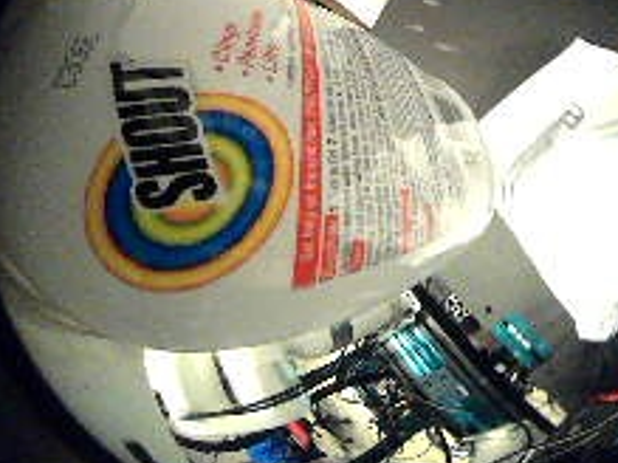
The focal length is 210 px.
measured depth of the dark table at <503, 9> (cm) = 9.6
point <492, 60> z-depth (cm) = 14.7
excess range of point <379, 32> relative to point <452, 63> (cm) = 11.1
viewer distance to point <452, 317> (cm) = 35.4
